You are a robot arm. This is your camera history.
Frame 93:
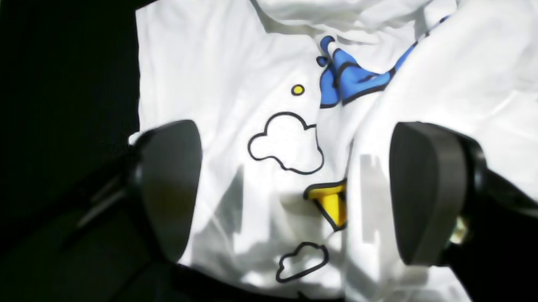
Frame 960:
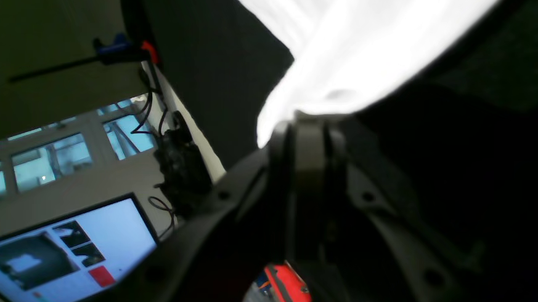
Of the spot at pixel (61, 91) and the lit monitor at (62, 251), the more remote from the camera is the lit monitor at (62, 251).
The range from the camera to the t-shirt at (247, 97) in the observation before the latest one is 26.8 cm.
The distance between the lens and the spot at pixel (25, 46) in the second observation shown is 68.0 cm.
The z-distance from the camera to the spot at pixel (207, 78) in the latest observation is 37.9 cm.
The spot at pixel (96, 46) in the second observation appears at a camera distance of 67.6 cm.
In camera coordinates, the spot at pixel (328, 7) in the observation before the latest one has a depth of 27.4 cm.
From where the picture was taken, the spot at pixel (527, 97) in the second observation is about 9.1 cm away.
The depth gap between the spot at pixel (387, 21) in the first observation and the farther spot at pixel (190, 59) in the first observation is 5.2 cm.
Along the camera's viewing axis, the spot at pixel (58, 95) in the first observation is 35.8 cm out.
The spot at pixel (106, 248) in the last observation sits 96.6 cm from the camera.
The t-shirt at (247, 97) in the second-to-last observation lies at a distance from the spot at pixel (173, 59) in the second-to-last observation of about 10.0 cm.
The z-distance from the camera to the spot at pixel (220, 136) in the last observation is 43.0 cm.
